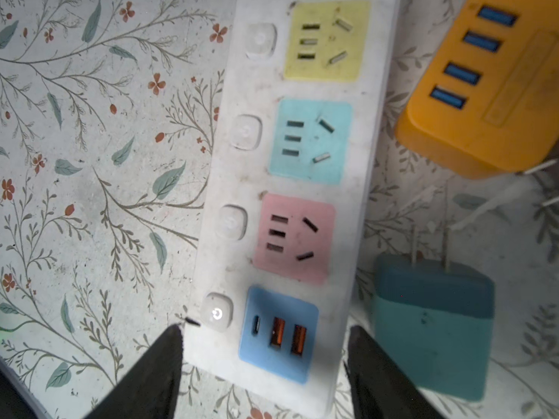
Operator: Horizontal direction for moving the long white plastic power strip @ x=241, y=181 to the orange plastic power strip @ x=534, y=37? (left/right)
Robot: right
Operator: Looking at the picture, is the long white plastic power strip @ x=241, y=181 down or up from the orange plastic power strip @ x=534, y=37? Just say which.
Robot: down
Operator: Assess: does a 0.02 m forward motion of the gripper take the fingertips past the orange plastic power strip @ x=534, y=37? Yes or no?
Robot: No
